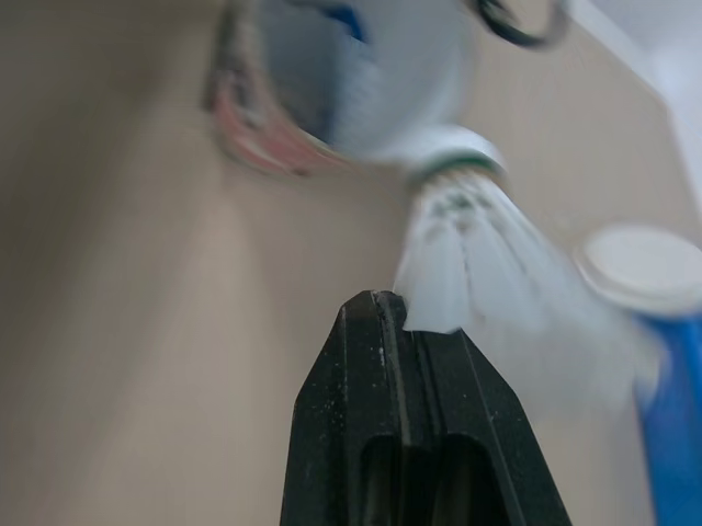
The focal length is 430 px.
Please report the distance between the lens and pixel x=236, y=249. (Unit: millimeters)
220 mm

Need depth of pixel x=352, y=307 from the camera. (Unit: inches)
3.0 in

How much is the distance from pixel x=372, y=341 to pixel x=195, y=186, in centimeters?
18.1 cm

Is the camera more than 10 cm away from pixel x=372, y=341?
no

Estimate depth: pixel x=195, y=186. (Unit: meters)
0.221 m

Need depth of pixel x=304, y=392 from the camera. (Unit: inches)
2.5 in

